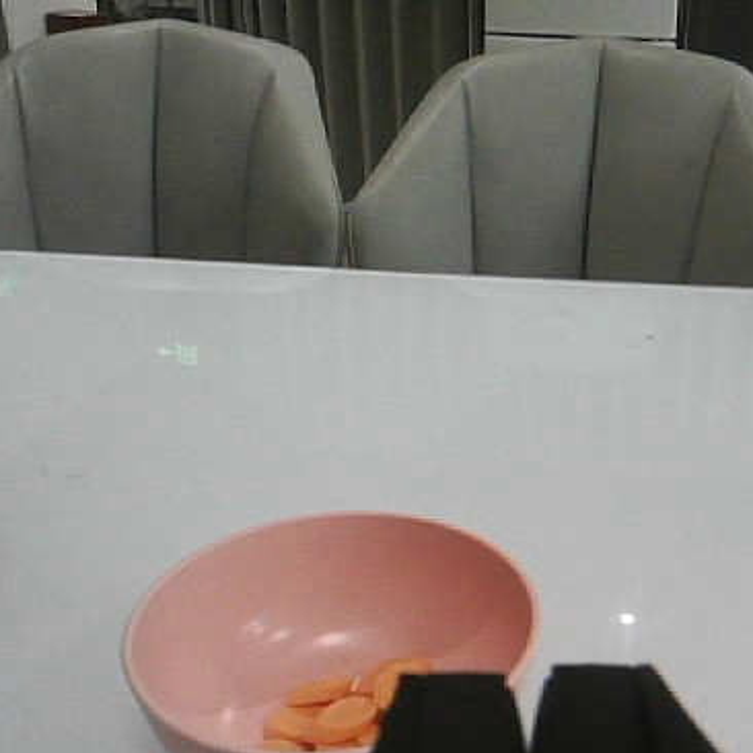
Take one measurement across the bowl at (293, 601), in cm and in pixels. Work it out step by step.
True span ≈ 13.3 cm
Edge pixels: (170, 752), (472, 533)
Span in pixels = √((472 - 170)² + (752 - 533)²) = 373 px
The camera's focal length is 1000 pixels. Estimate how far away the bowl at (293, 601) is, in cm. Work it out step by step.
Distance from the camera = focal length · true span / span in pixels = 1000 · 13.3 / 373 = 35.7 cm
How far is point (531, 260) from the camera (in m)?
1.07
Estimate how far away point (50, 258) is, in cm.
88.0
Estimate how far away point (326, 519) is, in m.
0.39
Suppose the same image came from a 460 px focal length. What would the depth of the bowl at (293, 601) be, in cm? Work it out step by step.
Distance from the camera = focal length · true span / span in pixels = 460 · 13.3 / 373 = 16.4 cm
